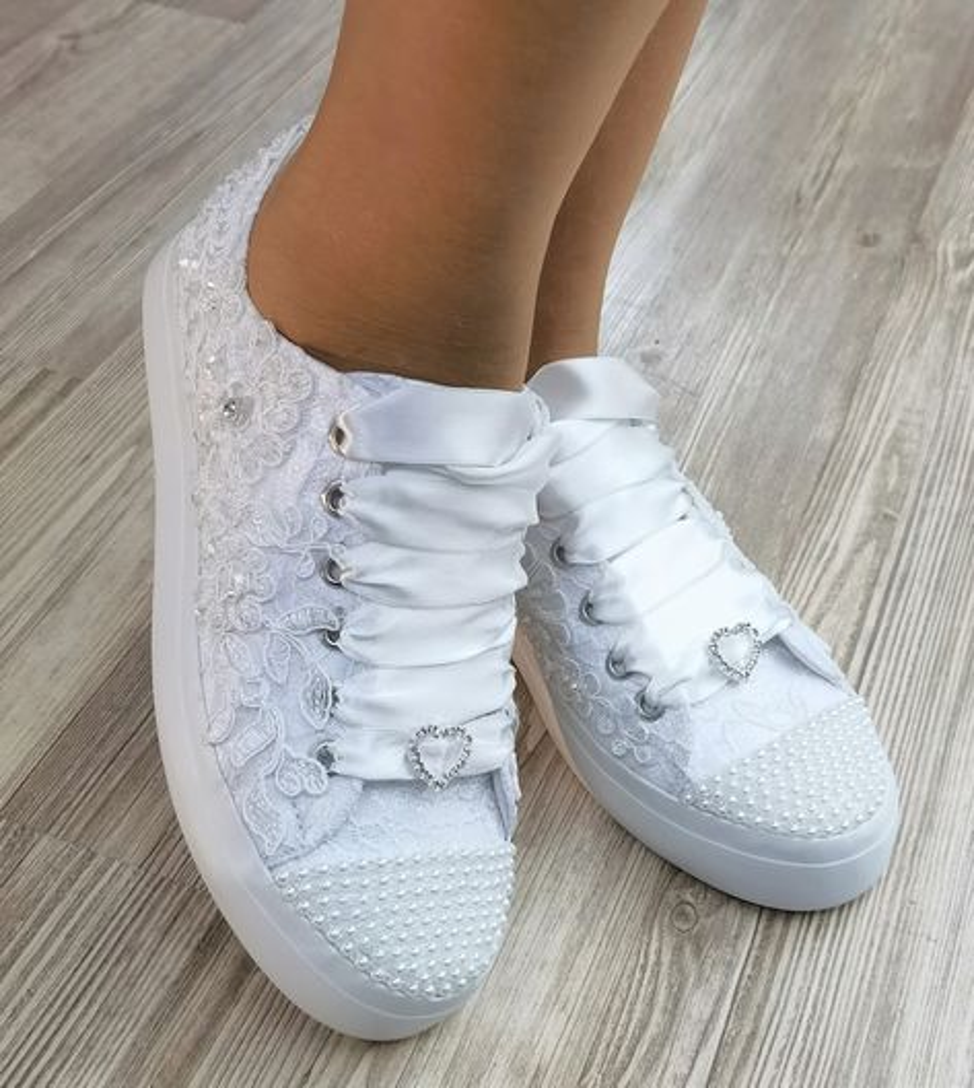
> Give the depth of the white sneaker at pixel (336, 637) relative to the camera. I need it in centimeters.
The estimated depth of the white sneaker at pixel (336, 637) from the camera is 60.9 cm.
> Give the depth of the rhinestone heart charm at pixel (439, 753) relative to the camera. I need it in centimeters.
The estimated depth of the rhinestone heart charm at pixel (439, 753) from the camera is 61.0 cm.
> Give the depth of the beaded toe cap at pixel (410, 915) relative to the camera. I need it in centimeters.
The estimated depth of the beaded toe cap at pixel (410, 915) from the camera is 59.4 cm.
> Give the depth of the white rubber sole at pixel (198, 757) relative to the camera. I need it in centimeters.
The estimated depth of the white rubber sole at pixel (198, 757) from the camera is 61.2 cm.
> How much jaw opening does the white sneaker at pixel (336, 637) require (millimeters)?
Edge to edge, the white sneaker at pixel (336, 637) spans 107 mm.
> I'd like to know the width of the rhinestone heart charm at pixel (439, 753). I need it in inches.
The rhinestone heart charm at pixel (439, 753) is roughly 0.8 in across.
